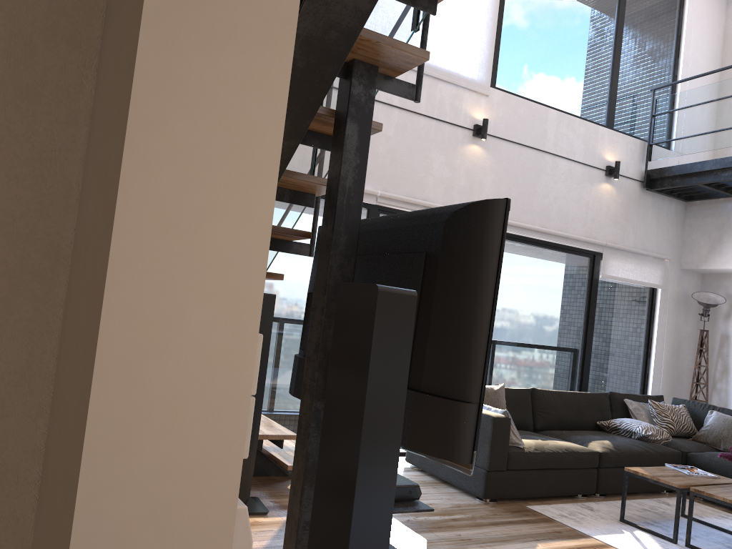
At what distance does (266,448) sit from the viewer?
4.24 meters

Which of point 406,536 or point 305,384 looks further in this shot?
point 406,536

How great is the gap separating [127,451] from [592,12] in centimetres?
700

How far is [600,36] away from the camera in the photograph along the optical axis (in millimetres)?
6439

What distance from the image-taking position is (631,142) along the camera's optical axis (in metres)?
6.59

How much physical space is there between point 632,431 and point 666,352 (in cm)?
199

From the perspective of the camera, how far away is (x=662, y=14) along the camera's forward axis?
6.89 meters

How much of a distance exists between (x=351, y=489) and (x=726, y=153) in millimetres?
7551

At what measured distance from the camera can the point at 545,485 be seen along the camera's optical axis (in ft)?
14.5

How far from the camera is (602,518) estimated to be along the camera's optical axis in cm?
414

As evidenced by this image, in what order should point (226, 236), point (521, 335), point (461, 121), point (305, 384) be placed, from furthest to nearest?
1. point (521, 335)
2. point (461, 121)
3. point (305, 384)
4. point (226, 236)

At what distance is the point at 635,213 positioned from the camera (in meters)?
6.63

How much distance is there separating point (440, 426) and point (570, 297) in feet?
16.3

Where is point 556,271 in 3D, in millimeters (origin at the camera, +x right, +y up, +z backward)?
(1869, 127, -6220)

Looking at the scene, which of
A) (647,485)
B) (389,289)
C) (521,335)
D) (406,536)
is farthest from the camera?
(521,335)

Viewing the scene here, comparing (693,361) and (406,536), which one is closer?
(406,536)

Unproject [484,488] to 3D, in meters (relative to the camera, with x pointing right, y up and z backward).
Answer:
(0.78, -1.35, -4.18)

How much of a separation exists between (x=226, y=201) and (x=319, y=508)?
28.1 inches

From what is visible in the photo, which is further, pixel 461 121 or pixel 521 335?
pixel 521 335

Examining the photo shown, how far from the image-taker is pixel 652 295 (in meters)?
6.89

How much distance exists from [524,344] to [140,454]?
5803mm

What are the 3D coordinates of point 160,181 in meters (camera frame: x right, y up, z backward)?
(-0.16, 0.08, -0.50)

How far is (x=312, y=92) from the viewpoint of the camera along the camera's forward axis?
1857 millimetres
